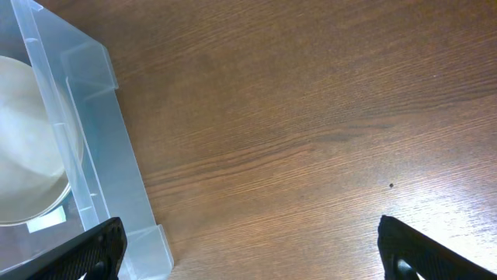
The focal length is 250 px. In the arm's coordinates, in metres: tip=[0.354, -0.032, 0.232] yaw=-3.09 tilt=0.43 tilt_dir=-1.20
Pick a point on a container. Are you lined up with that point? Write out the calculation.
Container: at (67, 59)
Where the gripper would land: (273, 161)
Offset right in the picture ≈ -0.296 m
Offset up in the picture ≈ 0.142 m
Picture right, in the arm's axes = (cos(yaw), sin(yaw)) = (cos(-3.09), sin(-3.09)) = (-0.999, -0.052)
Picture up, in the arm's axes = (-sin(yaw), cos(yaw)) = (0.052, -0.999)
Move = offset right * picture right + offset up * picture up = -0.296 * (-0.999, -0.052) + 0.142 * (0.052, -0.999) = (0.303, -0.126) m
Goal = tip + move = (0.354, -0.032) + (0.303, -0.126) = (0.657, -0.158) m
Distance to move = sqrt(0.303^2 + (-0.126)^2) = 0.328 m
Lined up (within 0.02 m)? 0.328 >= 0.02, so no
